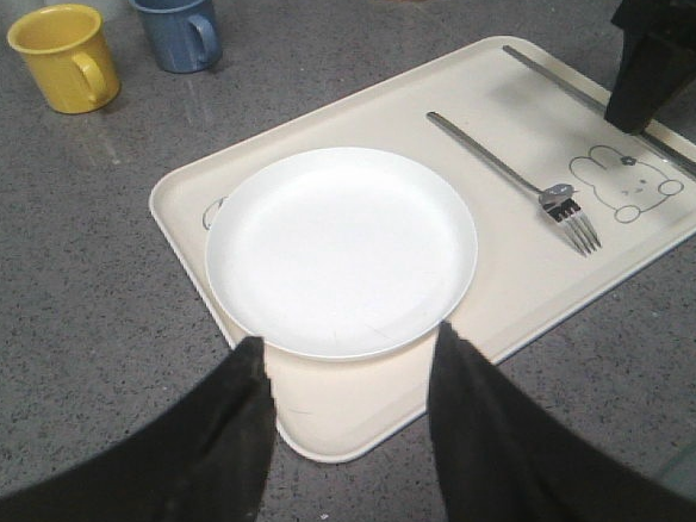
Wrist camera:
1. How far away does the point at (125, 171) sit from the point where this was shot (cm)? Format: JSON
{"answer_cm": 48}
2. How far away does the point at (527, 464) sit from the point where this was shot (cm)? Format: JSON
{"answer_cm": 7}
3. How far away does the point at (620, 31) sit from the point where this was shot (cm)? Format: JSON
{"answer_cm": 57}
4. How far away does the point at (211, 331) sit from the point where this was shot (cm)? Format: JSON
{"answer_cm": 38}
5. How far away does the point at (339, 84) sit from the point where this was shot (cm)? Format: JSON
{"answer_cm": 54}
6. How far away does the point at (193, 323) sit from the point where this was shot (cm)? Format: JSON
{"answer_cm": 38}
